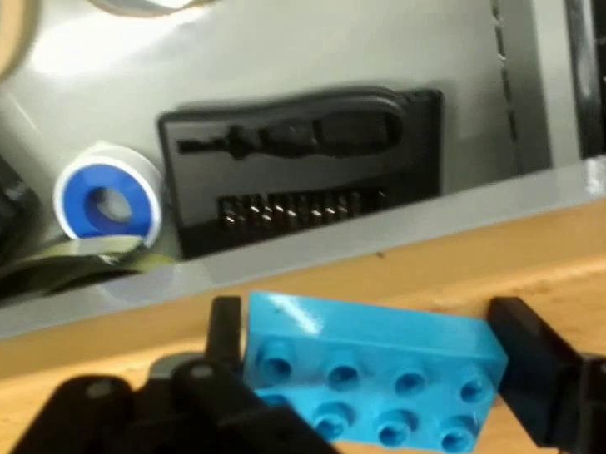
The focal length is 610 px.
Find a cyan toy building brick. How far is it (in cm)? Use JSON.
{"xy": [376, 366], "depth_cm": 15.0}
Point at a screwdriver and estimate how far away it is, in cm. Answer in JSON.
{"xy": [299, 137], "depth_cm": 28.3}
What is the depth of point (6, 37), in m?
0.284
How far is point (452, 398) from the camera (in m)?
0.154
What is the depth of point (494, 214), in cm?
20.3
